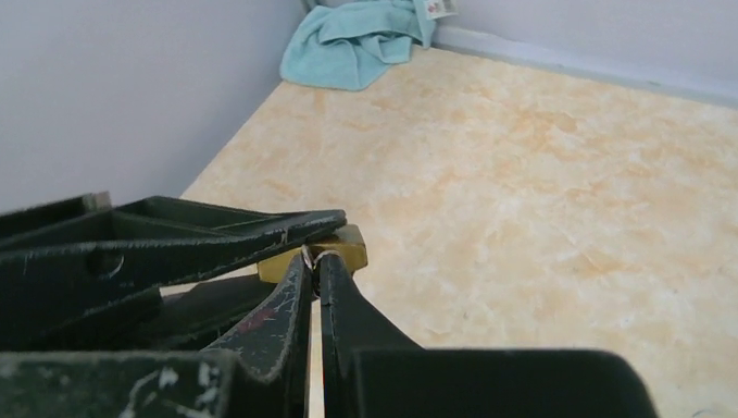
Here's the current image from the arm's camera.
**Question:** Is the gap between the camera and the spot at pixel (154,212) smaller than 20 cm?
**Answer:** yep

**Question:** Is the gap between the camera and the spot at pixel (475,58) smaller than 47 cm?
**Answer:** nope

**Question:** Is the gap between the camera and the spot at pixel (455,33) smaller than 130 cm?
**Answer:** yep

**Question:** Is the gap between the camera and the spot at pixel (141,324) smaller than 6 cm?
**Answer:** nope

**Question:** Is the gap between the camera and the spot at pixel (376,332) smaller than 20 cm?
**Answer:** yep

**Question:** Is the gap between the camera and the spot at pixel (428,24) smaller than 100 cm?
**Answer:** yep

